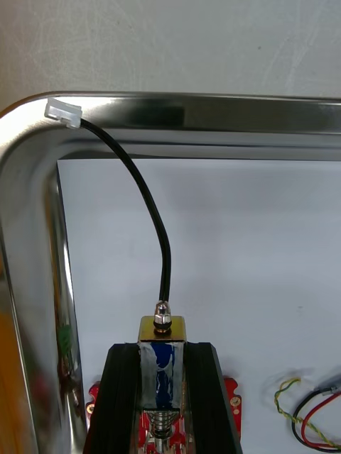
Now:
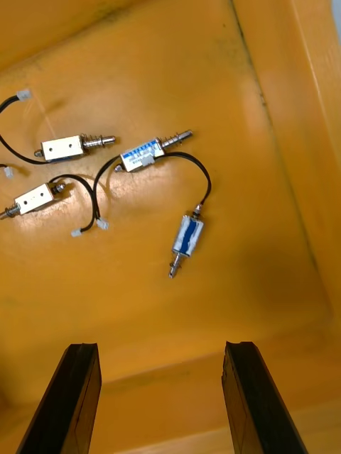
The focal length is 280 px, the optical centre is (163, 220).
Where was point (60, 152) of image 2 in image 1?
out of view
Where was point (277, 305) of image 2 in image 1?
out of view
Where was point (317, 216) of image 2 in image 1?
out of view
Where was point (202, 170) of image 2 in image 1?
out of view
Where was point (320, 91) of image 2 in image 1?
out of view
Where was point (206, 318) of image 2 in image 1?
out of view
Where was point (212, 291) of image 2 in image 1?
out of view
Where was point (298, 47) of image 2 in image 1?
out of view
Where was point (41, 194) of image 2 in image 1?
out of view
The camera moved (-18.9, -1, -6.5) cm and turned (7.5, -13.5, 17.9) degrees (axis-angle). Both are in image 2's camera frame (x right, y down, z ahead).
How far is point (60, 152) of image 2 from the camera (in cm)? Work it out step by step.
Match in image 1: out of view, so can't triangulate
Depth ≈ 19.9 cm
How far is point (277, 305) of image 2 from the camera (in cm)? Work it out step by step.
Match in image 1: out of view, so can't triangulate
Depth ≈ 21.7 cm
